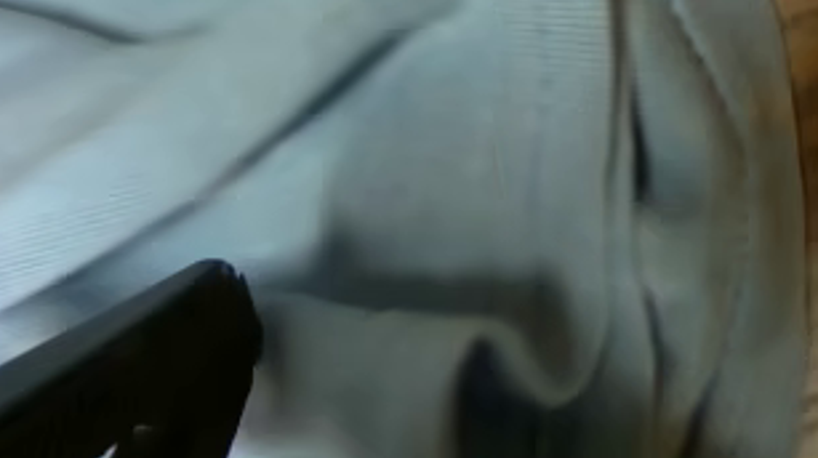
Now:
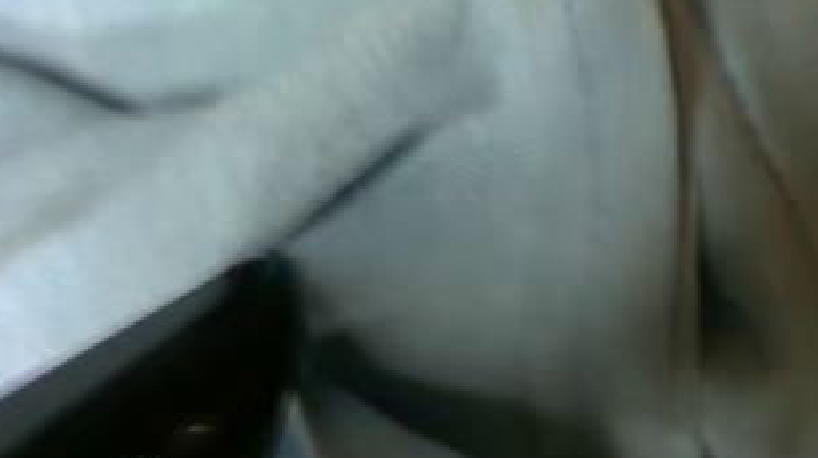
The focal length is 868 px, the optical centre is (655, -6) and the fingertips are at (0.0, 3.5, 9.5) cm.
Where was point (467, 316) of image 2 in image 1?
[441, 188]
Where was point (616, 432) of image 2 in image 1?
[568, 279]
